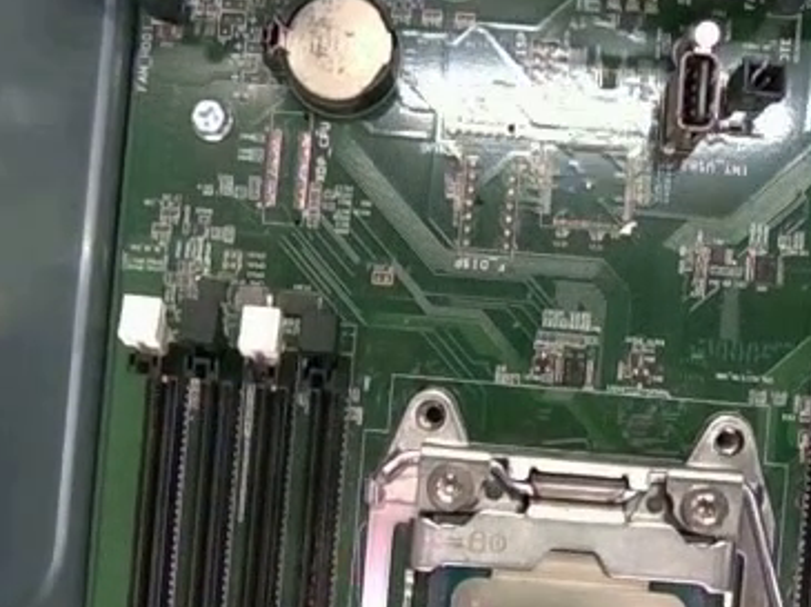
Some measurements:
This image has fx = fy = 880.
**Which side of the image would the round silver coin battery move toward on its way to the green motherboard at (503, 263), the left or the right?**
right

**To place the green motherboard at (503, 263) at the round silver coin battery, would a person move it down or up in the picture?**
up

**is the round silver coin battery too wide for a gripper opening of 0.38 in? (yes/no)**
yes

